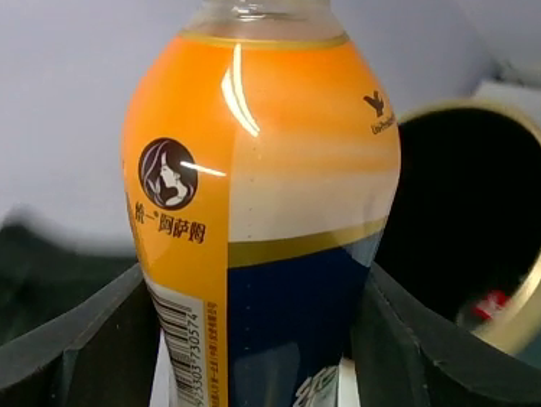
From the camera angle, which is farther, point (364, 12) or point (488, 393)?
point (364, 12)

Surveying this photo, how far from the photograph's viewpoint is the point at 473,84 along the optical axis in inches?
30.97

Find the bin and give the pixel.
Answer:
(534, 250)

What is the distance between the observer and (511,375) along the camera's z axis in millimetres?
73

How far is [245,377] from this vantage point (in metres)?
0.114

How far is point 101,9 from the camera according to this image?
560 mm

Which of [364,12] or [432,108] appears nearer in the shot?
[432,108]

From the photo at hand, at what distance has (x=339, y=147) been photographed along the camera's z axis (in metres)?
0.099

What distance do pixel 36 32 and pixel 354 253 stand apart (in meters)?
0.519

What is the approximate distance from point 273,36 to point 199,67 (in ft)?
0.047

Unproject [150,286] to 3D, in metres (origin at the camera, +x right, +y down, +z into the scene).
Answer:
(-0.024, 0.017, 0.117)

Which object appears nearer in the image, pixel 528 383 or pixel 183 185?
pixel 528 383

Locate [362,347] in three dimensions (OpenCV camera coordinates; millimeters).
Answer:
(20, 32, 126)

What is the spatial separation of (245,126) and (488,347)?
5.2cm

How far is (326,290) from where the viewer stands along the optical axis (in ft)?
0.361

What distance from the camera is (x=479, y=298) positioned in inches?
20.70

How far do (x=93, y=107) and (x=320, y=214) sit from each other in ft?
1.750

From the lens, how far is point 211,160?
9.6 centimetres
